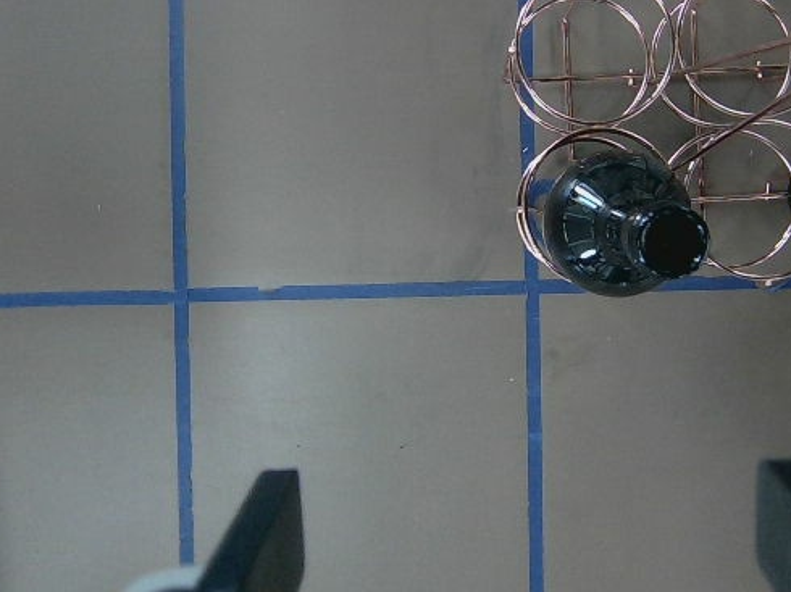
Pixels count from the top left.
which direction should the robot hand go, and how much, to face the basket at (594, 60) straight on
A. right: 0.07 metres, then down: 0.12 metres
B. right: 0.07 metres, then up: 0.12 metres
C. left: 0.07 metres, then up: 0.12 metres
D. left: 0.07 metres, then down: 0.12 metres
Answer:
B
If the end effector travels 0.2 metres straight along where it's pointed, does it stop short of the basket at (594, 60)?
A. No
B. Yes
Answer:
B
